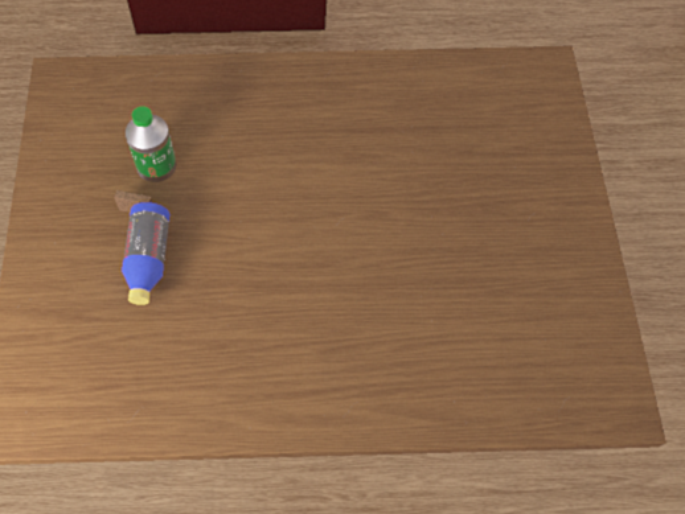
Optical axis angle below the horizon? around 62°
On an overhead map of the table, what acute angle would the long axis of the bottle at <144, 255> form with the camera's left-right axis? around 90°
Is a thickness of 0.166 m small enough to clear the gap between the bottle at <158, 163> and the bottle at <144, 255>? no
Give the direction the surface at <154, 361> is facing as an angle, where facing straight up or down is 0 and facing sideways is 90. around 0°
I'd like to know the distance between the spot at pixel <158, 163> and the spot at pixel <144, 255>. around 0.172 m
